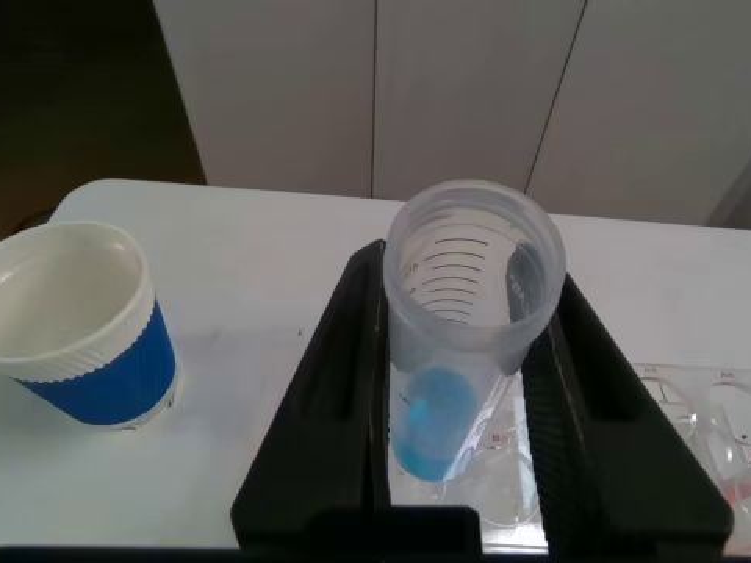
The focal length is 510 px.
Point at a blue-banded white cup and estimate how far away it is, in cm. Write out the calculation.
Location: (53, 315)
Edges: (33, 390), (127, 233)
Span in the image = √((127 - 33)² + (390 - 233)²) = 183 px
Actual span ≈ 7.6 cm
Distance from the camera = focal length × actual span / span in the image = 510 × 7.6 / 183 = 21.2 cm
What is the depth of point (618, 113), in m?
0.99
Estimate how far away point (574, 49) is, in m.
0.95
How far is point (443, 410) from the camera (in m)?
0.11
